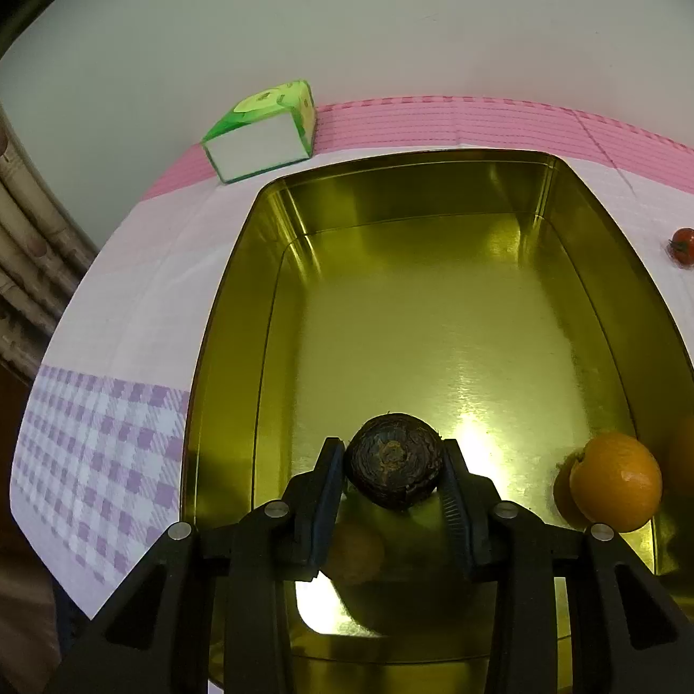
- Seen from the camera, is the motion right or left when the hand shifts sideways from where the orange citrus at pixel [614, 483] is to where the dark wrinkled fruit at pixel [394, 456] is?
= left
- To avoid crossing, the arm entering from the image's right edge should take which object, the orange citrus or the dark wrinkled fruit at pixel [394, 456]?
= the orange citrus
